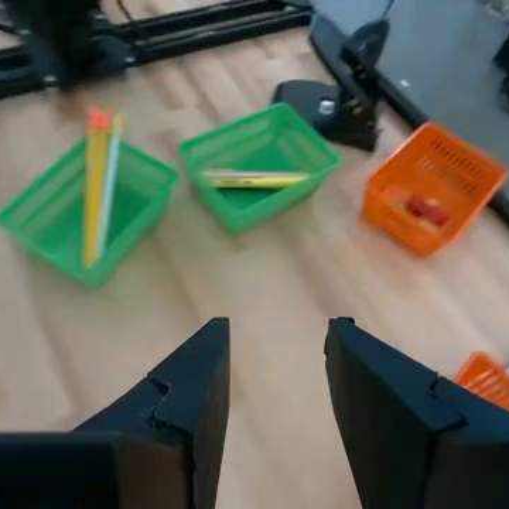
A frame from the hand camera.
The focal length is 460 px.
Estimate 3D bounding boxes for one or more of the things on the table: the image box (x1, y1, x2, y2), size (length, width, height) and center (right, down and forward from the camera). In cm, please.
1. green plastic basket: [178, 103, 342, 233]; [16.5, 12.3, 4.9]; [0.1, -9.3, 52.9] cm
2. orange plastic basket: [362, 122, 509, 256]; [15.8, 11.6, 4.9]; [20.3, -7.1, 54.8] cm

